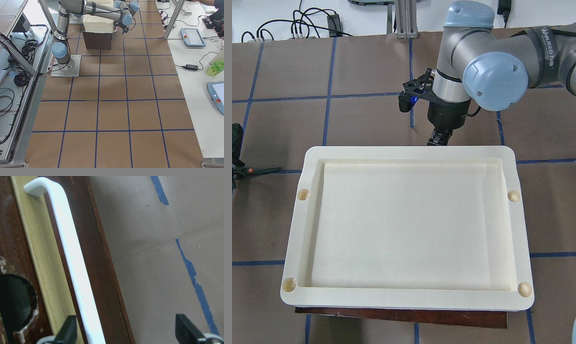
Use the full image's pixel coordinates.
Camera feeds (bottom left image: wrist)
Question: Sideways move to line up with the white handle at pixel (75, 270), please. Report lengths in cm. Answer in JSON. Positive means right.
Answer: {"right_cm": -3.7}

